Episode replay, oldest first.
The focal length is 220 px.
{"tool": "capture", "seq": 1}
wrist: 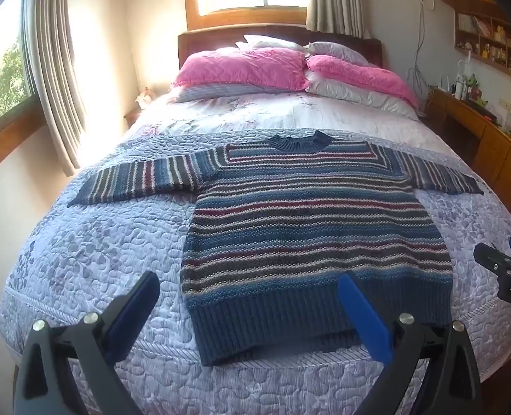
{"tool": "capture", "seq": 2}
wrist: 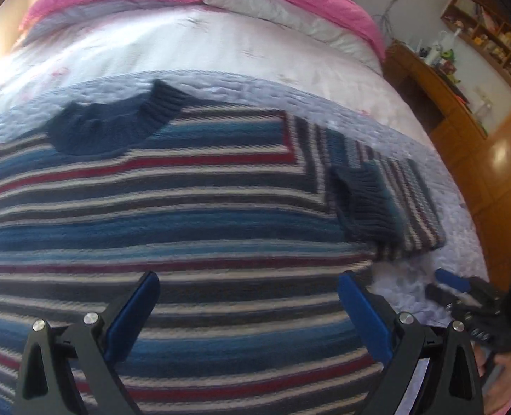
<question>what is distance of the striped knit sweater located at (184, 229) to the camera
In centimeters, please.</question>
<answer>15.9 cm</answer>
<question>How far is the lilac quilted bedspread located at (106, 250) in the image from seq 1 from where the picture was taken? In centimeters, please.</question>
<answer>33.9 cm</answer>
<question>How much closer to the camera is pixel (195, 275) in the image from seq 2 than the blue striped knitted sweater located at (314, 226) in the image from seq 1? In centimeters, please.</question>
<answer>23.1 cm</answer>
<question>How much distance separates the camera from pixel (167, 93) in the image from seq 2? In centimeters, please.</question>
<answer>20.6 cm</answer>
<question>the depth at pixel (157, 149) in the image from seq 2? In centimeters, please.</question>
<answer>18.2 cm</answer>
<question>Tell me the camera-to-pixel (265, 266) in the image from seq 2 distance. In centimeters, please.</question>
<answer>16.8 cm</answer>
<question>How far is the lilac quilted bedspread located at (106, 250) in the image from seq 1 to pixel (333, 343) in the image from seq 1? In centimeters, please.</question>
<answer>41.1 cm</answer>
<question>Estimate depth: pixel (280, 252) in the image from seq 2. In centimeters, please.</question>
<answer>17.7 cm</answer>
